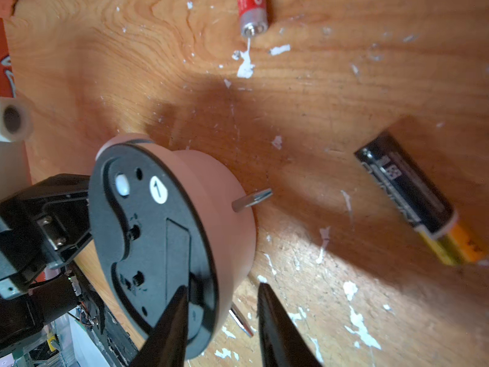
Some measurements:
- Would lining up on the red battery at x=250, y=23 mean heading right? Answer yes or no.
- yes
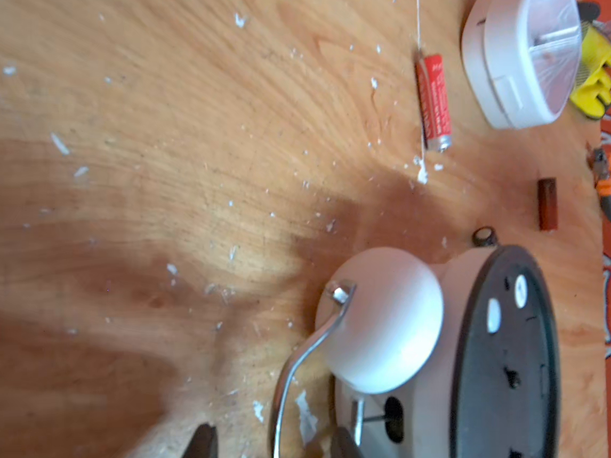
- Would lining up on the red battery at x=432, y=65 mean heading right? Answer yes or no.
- yes
